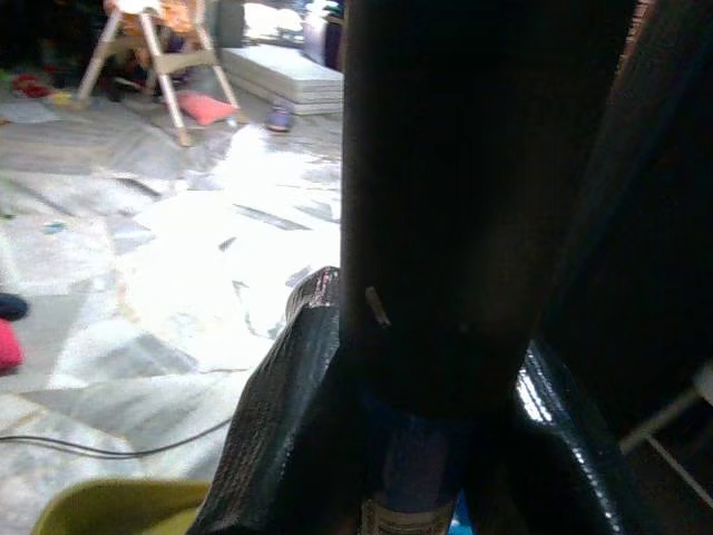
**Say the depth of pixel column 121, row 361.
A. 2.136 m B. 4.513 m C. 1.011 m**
C

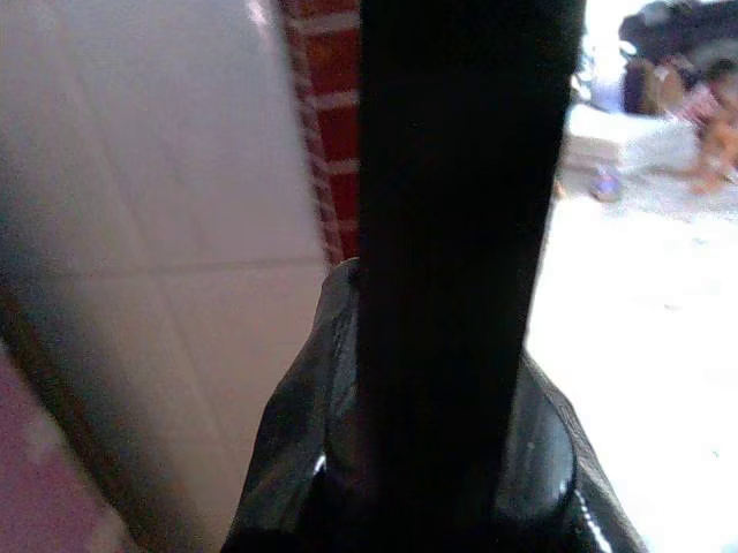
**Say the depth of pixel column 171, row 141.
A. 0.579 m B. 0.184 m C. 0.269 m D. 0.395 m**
D

